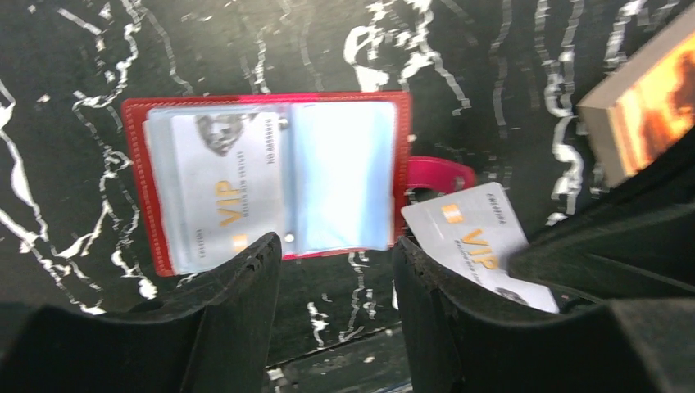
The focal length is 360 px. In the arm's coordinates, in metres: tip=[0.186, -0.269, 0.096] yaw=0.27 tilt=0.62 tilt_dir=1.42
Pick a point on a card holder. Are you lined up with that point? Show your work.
Card holder: pixel (266, 176)
Spot straight below the gripper: (306, 195)
Error right in the picture ≈ -0.022 m
Error up in the picture ≈ 0.013 m
Picture right, in the arm's axes = (cos(yaw), sin(yaw)) = (cos(0.27), sin(0.27)) = (0.964, 0.267)
Picture up, in the arm's axes = (-sin(yaw), cos(yaw)) = (-0.267, 0.964)
Move = error right × picture right + error up × picture up = -0.022 × (0.964, 0.267) + 0.013 × (-0.267, 0.964) = (-0.025, 0.007) m
New position = tip + move = (0.186, -0.269) + (-0.025, 0.007) = (0.161, -0.262) m
Length of the move = √((-0.025)² + 0.007²) = 0.026 m
Lined up (within 0.02 m)? 0.026 ≥ 0.02, so no
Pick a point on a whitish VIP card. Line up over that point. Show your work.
Whitish VIP card: pixel (220, 192)
Spot straight below the gripper: (306, 195)
Error right in the picture ≈ -0.048 m
Error up in the picture ≈ 0.005 m
Picture right, in the arm's axes = (cos(yaw), sin(yaw)) = (cos(0.27), sin(0.27)) = (0.964, 0.267)
Picture up, in the arm's axes = (-sin(yaw), cos(yaw)) = (-0.267, 0.964)
Move = error right × picture right + error up × picture up = -0.048 × (0.964, 0.267) + 0.005 × (-0.267, 0.964) = (-0.048, -0.008) m
New position = tip + move = (0.186, -0.269) + (-0.048, -0.008) = (0.138, -0.277) m
Length of the move = √((-0.048)² + (-0.008)²) = 0.049 m
Lined up before the move (within 0.02 m)? 0.049 ≥ 0.02, so no
